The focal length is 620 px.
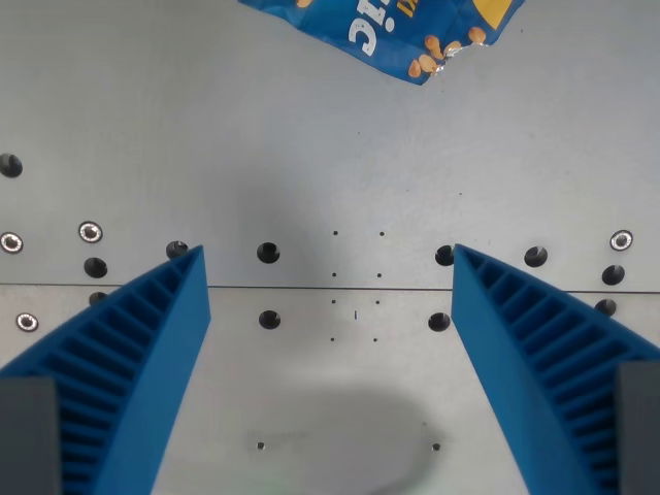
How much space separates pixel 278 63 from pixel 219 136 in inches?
2.67

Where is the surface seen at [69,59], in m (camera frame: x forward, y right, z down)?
(0.426, -0.179, -0.132)

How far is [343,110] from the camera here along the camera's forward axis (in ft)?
1.456

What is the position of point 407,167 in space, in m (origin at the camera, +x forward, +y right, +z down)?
(0.462, 0.055, -0.064)

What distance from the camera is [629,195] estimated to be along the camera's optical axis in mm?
474

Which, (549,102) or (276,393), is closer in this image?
(549,102)

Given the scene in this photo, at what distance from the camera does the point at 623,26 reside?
16.64 inches

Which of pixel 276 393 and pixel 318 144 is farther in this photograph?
pixel 276 393

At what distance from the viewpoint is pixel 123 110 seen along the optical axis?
44.1 cm

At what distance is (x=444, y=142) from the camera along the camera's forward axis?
1.492 ft

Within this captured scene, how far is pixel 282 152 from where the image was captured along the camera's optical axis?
1.496ft

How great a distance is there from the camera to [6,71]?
1.405ft

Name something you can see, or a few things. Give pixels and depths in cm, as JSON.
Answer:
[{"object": "grey metal counter", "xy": [309, 134], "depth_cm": 45.1}, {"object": "blue bag", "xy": [397, 33], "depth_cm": 40.0}]

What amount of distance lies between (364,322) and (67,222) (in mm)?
245

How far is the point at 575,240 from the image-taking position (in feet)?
1.604

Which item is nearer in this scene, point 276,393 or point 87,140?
point 87,140

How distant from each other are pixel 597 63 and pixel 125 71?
0.324 metres

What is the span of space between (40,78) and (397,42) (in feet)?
0.800
